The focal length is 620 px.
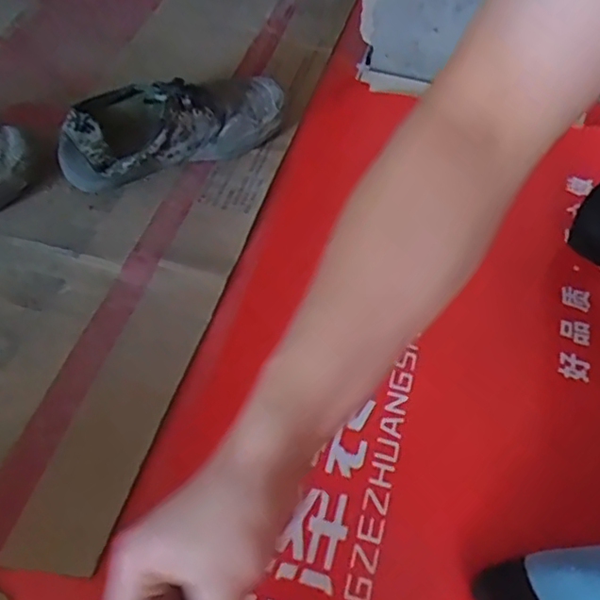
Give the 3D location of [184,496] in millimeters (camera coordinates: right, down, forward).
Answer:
(-60, 103, 325)

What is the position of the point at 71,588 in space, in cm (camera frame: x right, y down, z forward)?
(-17.2, 21.7, 46.9)

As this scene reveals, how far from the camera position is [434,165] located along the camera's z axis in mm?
351

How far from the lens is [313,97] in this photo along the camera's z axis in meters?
0.800

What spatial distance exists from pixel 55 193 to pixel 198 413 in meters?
0.318

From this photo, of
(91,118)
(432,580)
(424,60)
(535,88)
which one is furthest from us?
(424,60)

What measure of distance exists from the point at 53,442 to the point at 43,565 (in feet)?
0.313

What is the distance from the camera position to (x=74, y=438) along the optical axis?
525 mm

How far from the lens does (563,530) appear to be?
507 mm

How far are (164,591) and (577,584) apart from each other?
30.0 centimetres

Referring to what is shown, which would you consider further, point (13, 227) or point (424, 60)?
point (424, 60)

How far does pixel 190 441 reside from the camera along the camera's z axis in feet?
1.760

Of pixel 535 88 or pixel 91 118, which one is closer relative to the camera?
pixel 535 88

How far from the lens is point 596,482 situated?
52.9 cm

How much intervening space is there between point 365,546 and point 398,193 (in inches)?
11.41

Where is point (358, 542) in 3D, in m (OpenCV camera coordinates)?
(0.047, 0.193, 0.494)

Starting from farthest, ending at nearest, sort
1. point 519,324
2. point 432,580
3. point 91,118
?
point 91,118 > point 519,324 > point 432,580

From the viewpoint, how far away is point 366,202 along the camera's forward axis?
0.368m

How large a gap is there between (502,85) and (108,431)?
40.8 cm

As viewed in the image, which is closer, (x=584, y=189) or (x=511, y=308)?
(x=511, y=308)

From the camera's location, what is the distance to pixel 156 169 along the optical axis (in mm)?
704

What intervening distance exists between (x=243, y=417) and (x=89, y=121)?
1.622 feet

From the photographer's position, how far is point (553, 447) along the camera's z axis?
54.7cm
